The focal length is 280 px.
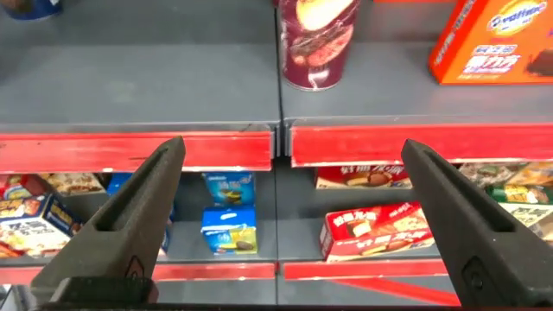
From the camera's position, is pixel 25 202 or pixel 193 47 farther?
pixel 25 202

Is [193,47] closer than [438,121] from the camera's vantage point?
No

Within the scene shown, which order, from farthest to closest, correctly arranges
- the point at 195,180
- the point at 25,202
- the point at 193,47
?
the point at 195,180 → the point at 25,202 → the point at 193,47

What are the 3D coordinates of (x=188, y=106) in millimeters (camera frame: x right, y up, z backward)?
(-89, 50, -292)

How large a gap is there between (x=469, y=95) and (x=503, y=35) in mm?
56

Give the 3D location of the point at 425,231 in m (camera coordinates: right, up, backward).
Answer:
(0.271, -0.136, -0.500)

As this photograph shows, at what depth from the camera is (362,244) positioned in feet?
1.647

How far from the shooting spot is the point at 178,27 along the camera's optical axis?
1.292 ft

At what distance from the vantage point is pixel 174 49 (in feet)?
1.185

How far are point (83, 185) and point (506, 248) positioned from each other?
0.732 m

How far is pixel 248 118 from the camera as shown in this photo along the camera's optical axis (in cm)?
27.3

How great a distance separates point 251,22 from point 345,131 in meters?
0.230

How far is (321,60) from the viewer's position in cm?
25.6

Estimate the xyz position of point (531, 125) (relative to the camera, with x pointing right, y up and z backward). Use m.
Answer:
(0.235, 0.027, -0.254)

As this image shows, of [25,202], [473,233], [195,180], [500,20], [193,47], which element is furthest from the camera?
[195,180]

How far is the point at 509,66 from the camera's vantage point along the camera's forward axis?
0.869ft

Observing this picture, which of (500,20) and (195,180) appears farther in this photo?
(195,180)

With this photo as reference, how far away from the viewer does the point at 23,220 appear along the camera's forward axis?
462mm

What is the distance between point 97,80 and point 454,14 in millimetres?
377

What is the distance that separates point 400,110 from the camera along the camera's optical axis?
0.870 ft

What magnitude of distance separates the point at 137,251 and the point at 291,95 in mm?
230

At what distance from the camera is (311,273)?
0.563m
